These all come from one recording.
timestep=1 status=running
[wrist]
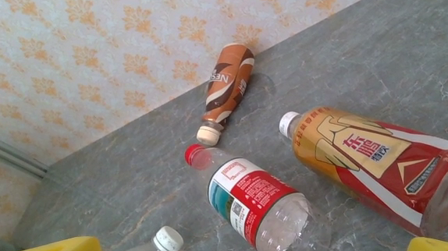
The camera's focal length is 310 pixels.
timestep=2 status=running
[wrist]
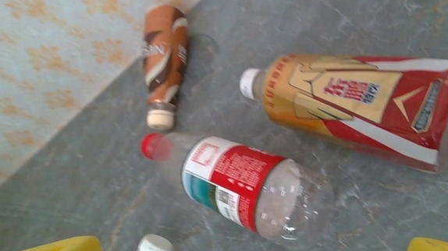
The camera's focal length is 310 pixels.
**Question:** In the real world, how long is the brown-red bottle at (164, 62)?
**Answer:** It measures roughly 6.6 inches.

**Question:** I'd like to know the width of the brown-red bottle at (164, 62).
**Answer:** Just about 2.1 inches.

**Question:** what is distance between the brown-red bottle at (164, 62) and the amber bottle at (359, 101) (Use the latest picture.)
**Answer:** approx 10.6 inches

